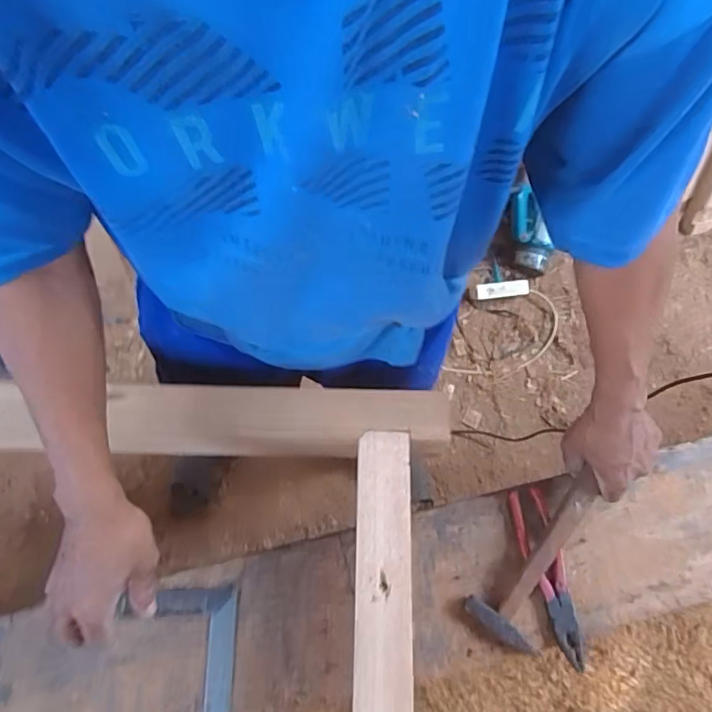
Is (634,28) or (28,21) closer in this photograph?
(28,21)

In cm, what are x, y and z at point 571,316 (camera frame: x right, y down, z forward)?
(60.2, -11.0, 146.5)

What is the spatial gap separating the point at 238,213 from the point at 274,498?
1043 millimetres

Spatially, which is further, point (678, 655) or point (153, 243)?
point (678, 655)

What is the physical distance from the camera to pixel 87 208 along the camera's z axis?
13.52 inches

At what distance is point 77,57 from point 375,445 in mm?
437

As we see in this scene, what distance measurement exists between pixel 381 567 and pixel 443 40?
1.492 feet

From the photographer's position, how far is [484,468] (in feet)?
4.283

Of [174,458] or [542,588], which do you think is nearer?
[542,588]

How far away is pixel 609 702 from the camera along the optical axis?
732mm

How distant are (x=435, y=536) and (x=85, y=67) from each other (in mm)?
574

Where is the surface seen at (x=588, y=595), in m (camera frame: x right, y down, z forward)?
(0.270, 0.279, 0.608)

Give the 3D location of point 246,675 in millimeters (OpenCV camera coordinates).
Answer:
(-119, 348, 574)

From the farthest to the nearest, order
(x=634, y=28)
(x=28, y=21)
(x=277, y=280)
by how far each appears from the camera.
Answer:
(x=277, y=280) → (x=634, y=28) → (x=28, y=21)

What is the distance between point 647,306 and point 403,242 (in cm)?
25.6

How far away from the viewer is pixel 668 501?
2.131 ft

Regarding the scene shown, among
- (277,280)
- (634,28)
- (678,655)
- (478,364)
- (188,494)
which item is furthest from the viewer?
(478,364)

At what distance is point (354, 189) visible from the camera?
0.294 m

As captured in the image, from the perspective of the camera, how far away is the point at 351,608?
599mm

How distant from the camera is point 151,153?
262mm

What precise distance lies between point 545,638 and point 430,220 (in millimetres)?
520

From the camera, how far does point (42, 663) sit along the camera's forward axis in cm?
56.5

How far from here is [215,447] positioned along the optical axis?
564mm
